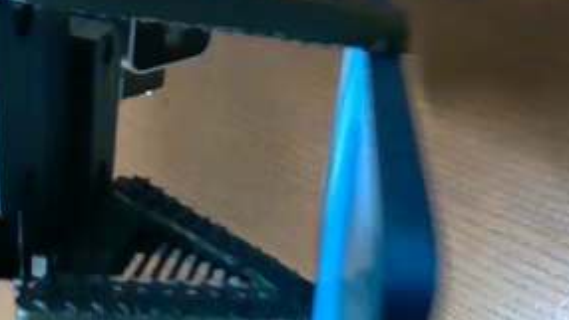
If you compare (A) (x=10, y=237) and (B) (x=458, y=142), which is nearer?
(A) (x=10, y=237)

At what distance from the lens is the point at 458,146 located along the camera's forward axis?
0.254 m

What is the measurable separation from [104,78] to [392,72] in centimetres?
8.2

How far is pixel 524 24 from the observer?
237 mm

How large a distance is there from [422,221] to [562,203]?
166 mm

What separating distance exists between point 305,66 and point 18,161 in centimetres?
19.7

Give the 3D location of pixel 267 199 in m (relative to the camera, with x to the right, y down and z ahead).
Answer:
(-0.009, 0.021, 0.330)

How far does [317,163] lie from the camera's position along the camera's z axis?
307 millimetres

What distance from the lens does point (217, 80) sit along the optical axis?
0.363m

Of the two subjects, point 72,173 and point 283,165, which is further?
point 283,165

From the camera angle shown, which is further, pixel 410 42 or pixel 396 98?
pixel 410 42

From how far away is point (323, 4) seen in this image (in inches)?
4.86

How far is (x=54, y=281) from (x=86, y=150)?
0.118 feet

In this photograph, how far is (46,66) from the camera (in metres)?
0.143

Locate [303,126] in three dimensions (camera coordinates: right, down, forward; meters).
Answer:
(0.009, -0.016, 0.314)

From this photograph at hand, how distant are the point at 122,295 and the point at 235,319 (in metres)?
0.030

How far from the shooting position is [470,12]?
0.253 meters

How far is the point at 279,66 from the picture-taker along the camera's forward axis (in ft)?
1.074

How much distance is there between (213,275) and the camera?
183 mm

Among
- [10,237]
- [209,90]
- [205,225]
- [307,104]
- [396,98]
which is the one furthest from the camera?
[209,90]

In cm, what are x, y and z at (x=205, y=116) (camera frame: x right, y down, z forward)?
(-4.5, -2.5, 36.9)

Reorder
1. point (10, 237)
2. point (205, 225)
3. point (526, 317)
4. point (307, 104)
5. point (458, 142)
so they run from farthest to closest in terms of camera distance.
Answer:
point (307, 104) > point (458, 142) > point (526, 317) > point (205, 225) > point (10, 237)
